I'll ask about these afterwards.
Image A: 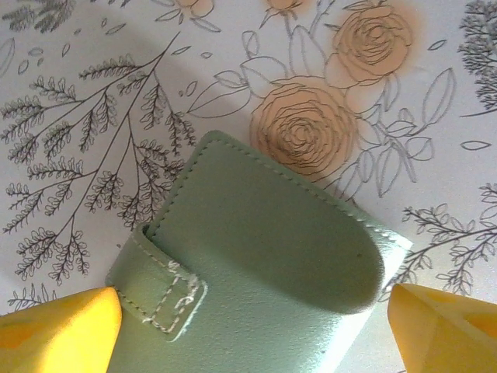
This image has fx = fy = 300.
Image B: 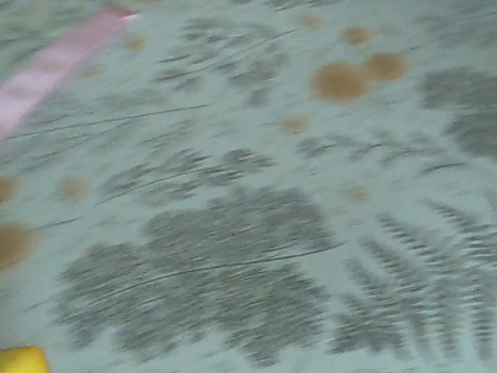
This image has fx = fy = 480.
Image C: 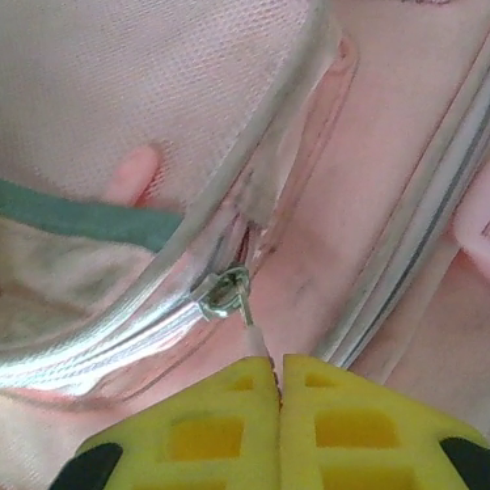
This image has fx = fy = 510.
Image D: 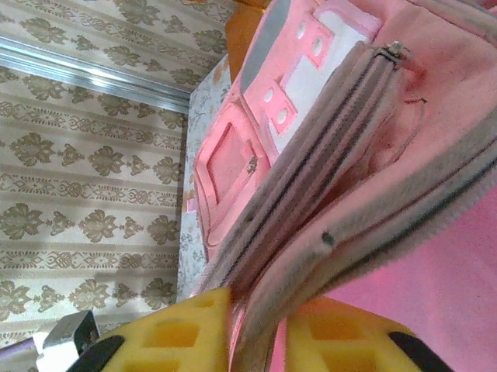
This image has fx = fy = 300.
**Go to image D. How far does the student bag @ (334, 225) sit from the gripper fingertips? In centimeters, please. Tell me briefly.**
The fingertips are 4.2 centimetres from the student bag @ (334, 225).

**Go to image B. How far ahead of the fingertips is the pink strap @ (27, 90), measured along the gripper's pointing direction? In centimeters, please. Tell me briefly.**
Approx. 25.9 centimetres.

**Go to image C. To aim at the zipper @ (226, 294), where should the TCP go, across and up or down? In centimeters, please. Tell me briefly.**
Move the gripper 1.1 centimetres left and 0.3 centimetres up.

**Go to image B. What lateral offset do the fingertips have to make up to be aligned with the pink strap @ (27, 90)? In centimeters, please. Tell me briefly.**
About 17.8 centimetres left.

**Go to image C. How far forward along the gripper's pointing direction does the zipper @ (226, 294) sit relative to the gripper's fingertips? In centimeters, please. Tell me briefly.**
That'd be 2.3 centimetres.

